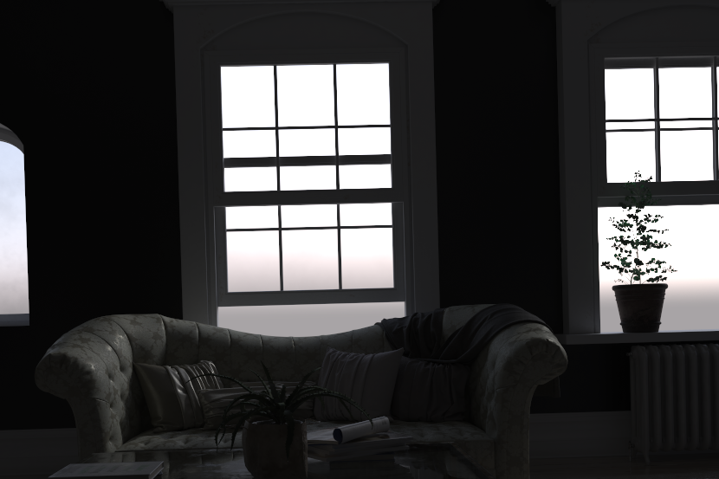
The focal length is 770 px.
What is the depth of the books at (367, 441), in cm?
278.3
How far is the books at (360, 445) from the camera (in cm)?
278.4
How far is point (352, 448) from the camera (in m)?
2.78
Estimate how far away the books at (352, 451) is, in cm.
279.3
